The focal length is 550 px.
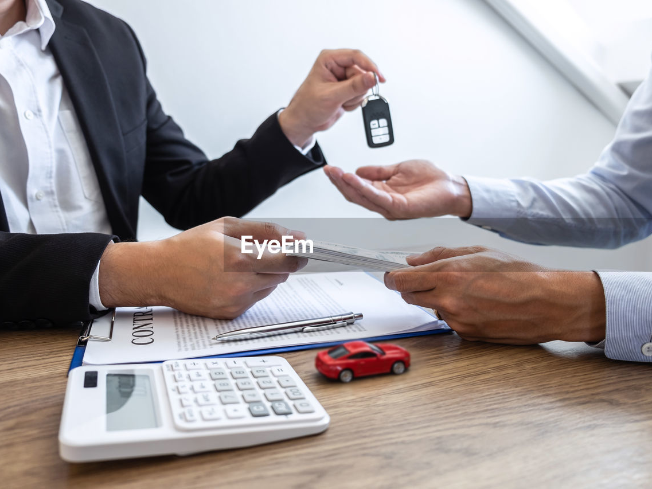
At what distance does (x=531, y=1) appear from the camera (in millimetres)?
1569

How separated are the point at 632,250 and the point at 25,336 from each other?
1909 millimetres

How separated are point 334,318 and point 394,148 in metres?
1.04

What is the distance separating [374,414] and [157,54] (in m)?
1.10

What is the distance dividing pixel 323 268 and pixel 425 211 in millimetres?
255

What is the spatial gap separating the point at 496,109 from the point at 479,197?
2.43 feet

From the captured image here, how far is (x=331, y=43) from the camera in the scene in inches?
56.6

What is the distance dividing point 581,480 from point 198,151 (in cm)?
109

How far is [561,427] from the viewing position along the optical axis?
415 millimetres

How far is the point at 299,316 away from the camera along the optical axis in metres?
0.64

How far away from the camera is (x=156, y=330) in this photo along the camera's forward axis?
599 millimetres

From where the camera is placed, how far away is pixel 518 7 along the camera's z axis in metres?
1.55

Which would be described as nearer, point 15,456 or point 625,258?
point 15,456

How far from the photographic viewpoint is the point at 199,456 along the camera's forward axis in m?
0.37

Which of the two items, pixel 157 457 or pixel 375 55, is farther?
pixel 375 55

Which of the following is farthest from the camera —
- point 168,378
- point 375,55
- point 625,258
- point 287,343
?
point 625,258

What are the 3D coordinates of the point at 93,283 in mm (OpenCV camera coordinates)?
(-259, 43, 619)

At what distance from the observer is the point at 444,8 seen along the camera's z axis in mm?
1543

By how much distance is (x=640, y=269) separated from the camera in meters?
1.92

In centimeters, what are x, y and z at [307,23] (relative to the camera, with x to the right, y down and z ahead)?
(-5, -56, 140)

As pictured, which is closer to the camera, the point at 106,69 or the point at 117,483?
the point at 117,483

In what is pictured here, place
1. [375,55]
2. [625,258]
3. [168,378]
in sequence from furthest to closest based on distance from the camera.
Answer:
[625,258], [375,55], [168,378]

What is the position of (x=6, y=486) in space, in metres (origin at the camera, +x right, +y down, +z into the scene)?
(-0.19, 0.15, 0.33)
